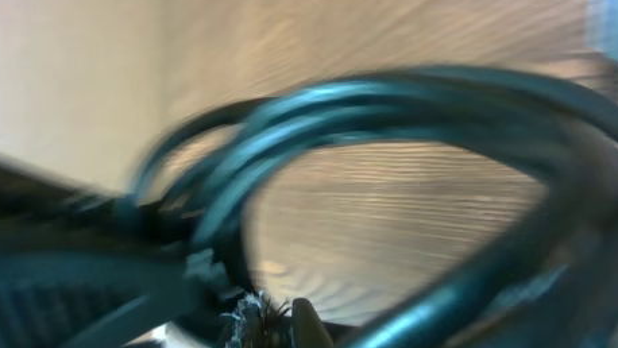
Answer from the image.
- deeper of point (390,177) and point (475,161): Point (390,177)
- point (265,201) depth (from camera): 53.7 cm
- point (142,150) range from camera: 85.5 cm
